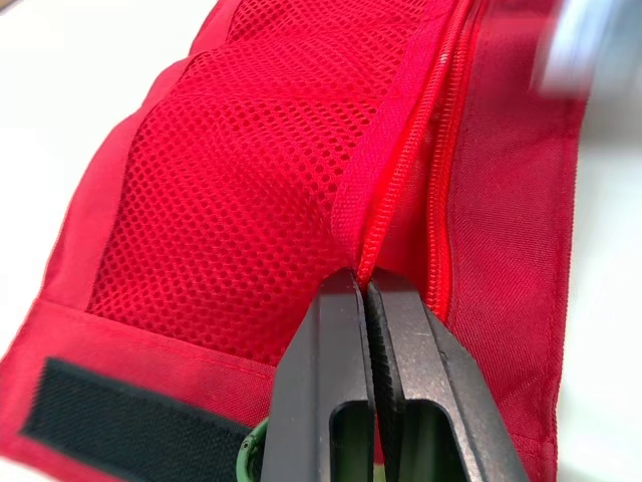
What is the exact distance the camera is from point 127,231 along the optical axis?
138 mm

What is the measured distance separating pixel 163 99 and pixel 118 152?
2.7 centimetres

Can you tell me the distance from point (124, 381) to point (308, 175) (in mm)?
84

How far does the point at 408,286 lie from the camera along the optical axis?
7.9 centimetres

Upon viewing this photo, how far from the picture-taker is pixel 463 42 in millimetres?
124

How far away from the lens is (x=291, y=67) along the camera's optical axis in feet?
0.478

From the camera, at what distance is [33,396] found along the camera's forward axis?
128mm

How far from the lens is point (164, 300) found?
0.406 ft

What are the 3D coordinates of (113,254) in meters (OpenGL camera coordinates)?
(-0.073, -0.004, -0.137)

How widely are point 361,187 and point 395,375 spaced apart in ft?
0.180

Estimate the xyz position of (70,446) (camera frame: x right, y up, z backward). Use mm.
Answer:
(-76, -62, -118)

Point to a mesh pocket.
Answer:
(232,201)

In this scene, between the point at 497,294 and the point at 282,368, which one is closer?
the point at 282,368

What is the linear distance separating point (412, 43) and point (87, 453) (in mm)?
163

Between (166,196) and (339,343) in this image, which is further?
(166,196)

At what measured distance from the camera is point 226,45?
0.170m

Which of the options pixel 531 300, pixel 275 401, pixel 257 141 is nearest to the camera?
pixel 275 401

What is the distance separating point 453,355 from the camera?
0.064 meters

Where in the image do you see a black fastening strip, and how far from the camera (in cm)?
(121, 427), 11.5 cm
